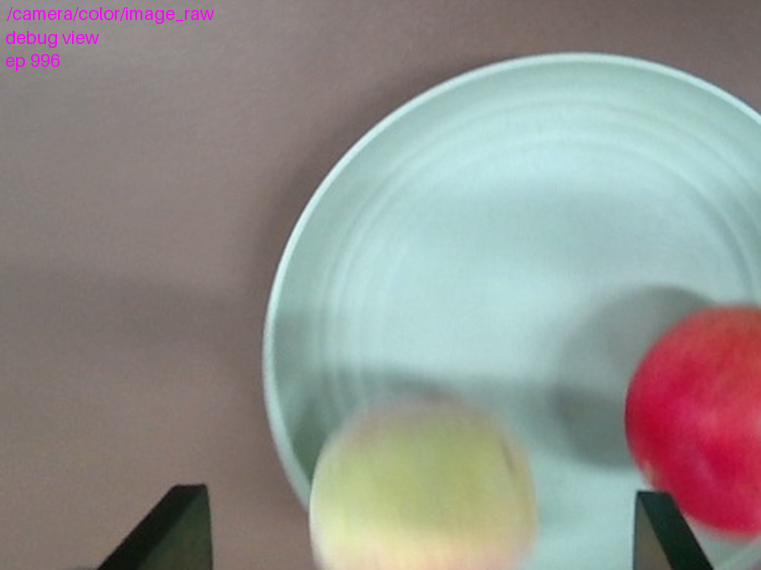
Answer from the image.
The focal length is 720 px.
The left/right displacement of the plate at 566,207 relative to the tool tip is 4.8 centimetres right.
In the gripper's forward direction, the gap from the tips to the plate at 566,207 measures 12.9 centimetres.
